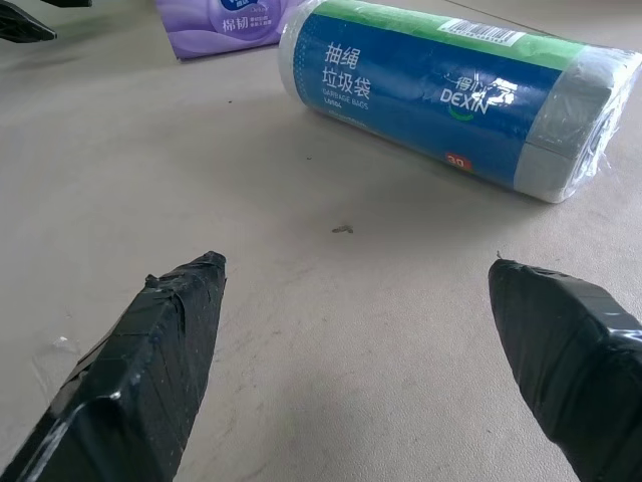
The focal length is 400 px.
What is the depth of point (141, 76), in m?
0.295
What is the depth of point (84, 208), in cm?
19.6
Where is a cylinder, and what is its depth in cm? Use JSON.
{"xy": [451, 95], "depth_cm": 15.6}
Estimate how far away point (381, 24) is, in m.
0.174
